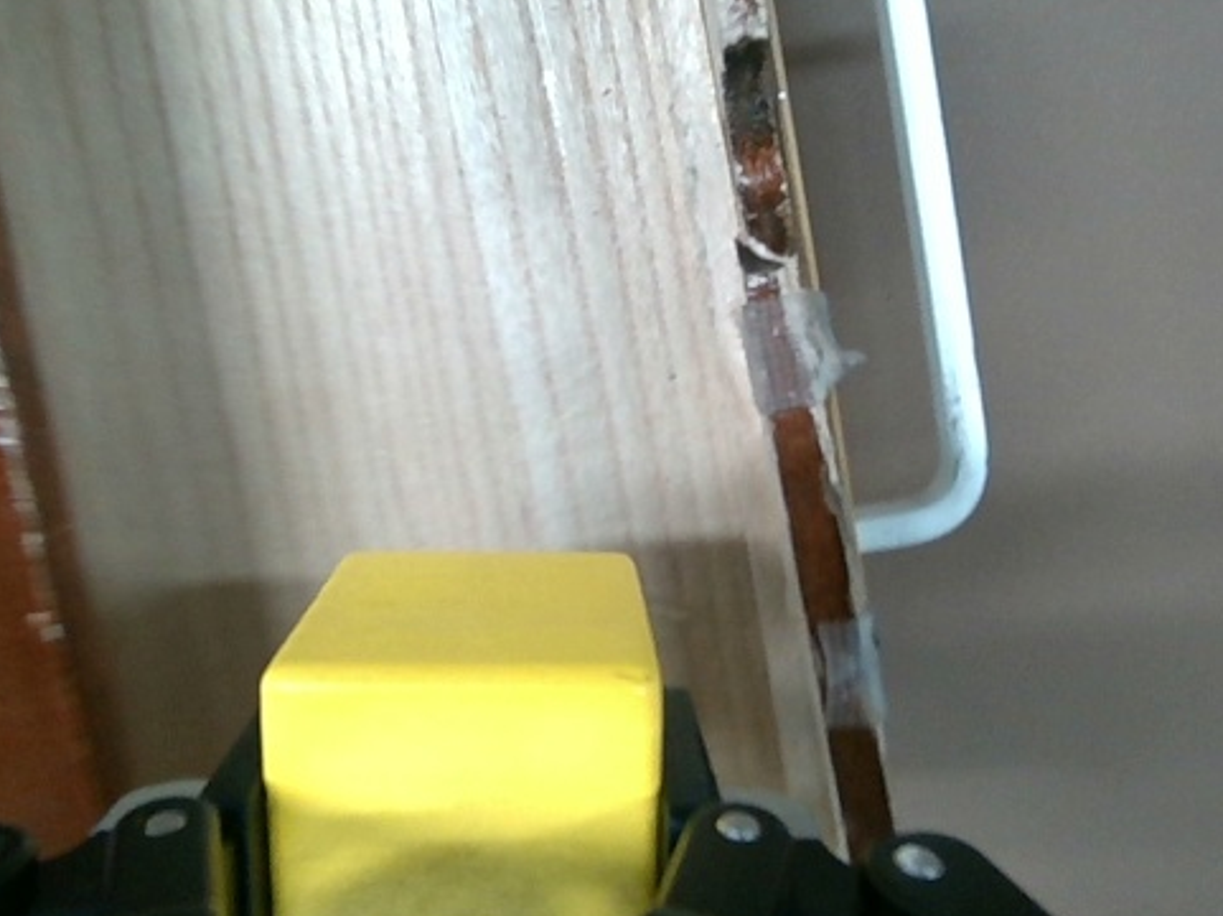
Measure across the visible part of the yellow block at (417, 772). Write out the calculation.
True size ~ 4.9 cm
Endpoints: (265, 772), (659, 772)
Size in pixels = 659 - 265 = 394 px
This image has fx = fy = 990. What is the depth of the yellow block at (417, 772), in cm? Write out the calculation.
Distance = focal length * true size / size in pixels = 990 * 4.9 / 394 = 12.3 cm
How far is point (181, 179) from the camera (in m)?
0.231
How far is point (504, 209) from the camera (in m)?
0.220
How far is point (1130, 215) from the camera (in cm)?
32.4
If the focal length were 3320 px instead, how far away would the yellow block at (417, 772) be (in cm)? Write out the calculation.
Distance = focal length * true size / size in pixels = 3320 * 4.9 / 394 = 41.3 cm
